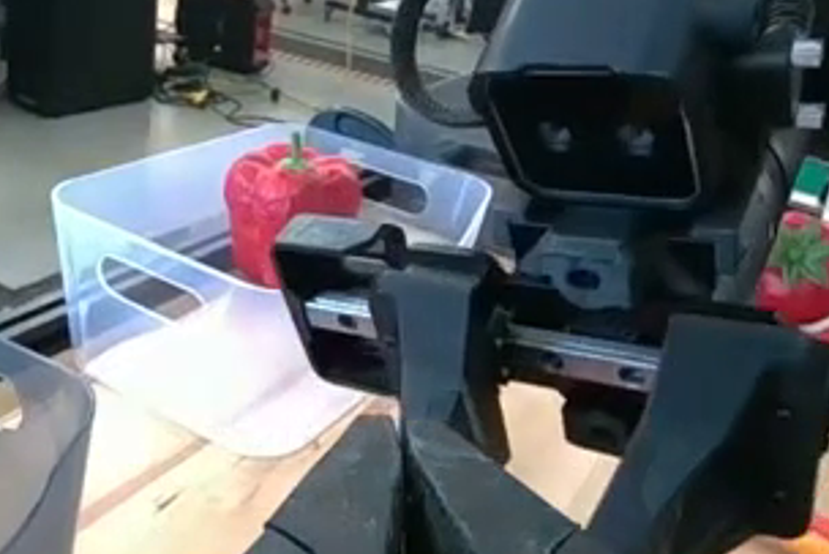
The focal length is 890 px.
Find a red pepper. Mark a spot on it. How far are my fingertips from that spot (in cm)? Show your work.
Where the fingertips would meet: at (406, 461), depth ≈ 11.0 cm
Red pepper: at (284, 181), depth ≈ 45.1 cm
Forward = object depth - fingertip depth = 45.1 - 11.0 = 34.1 cm
Right of the fingertips ≈ -3.0 cm
Down from the fingertips ≈ -8.3 cm
Straight-line distance = sqrt(forward^2 + right^2 + down^2) = sqrt(34.1^2 + (-3.0)^2 + (-8.3)^2) = 35.2 cm
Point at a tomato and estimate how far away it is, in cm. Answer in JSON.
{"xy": [805, 287], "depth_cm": 51.1}
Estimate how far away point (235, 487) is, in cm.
34.2
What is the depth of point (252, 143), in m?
0.48
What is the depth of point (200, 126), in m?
3.77
